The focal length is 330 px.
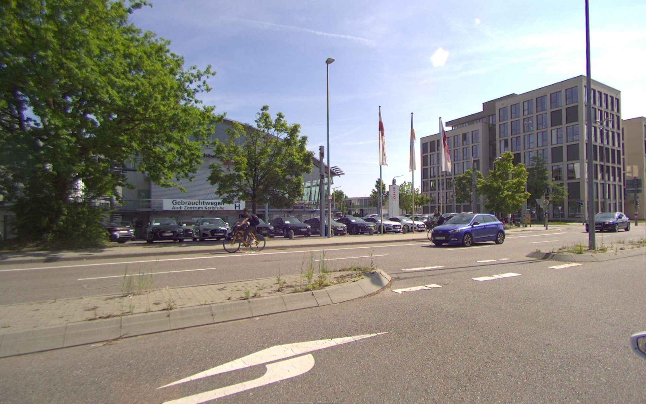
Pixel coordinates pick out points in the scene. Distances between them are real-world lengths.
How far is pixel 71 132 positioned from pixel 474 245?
17.6 meters

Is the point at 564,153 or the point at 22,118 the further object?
the point at 564,153

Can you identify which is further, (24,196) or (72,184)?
(72,184)

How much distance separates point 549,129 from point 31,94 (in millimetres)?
79825

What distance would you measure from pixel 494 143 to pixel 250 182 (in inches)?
2875

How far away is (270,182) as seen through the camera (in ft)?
61.8

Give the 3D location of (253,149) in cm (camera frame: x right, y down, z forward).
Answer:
(-427, -310, 1963)

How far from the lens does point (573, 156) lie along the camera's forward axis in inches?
2493

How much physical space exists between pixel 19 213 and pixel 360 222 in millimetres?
18904

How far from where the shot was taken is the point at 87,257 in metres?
11.7

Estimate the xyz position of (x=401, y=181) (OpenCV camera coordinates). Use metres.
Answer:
(12.91, -3.64, 56.00)

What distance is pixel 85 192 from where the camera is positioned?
16382 millimetres

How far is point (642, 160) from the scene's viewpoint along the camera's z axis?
78253 mm

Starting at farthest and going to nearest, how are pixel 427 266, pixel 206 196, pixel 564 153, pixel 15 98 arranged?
pixel 564 153 → pixel 206 196 → pixel 15 98 → pixel 427 266

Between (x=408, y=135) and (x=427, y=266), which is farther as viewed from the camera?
(x=408, y=135)

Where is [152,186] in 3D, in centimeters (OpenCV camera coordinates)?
(-1692, -169, 3241)

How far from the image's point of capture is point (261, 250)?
12958mm

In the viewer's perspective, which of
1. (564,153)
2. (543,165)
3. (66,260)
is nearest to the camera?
(66,260)

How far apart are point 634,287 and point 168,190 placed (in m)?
34.5

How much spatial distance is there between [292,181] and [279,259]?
9.11 metres

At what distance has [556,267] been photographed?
26.7 feet

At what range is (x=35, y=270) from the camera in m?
8.49

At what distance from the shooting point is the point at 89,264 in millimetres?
9552
